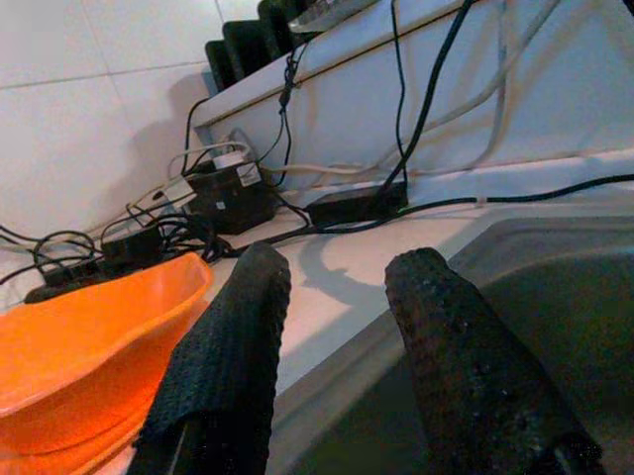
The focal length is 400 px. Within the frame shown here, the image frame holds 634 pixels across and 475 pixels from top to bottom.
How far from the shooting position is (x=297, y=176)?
65.8 centimetres

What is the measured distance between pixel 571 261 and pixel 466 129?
193mm

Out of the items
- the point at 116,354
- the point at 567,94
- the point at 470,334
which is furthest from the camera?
the point at 567,94

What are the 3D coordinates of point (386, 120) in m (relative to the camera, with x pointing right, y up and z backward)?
(0.086, 0.140, -0.484)

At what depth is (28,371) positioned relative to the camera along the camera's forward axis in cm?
28.3

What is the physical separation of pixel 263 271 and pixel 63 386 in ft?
0.478

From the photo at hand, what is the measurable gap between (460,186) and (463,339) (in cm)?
41.1

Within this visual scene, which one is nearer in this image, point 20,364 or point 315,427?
point 315,427

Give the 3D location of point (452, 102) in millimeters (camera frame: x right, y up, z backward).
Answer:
(143, 139, -414)

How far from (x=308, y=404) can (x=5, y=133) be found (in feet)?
2.409

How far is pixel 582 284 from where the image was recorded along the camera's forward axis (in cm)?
28.2

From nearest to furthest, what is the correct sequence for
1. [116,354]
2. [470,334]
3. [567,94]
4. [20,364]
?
[470,334] < [116,354] < [20,364] < [567,94]

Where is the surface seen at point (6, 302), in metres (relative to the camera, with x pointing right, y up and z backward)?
(-0.513, -0.112, -0.654)

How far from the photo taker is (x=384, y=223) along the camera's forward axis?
47.8cm

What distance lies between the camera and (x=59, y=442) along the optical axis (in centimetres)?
19.1

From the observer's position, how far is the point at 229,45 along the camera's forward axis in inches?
28.07

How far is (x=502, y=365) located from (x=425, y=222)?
38.9 cm

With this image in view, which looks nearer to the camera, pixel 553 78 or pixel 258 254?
pixel 258 254

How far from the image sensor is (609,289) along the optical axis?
27.6 cm

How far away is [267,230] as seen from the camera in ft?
2.045

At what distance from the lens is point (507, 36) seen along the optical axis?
0.352 meters

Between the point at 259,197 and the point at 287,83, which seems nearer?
the point at 287,83

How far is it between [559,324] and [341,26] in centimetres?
38.8
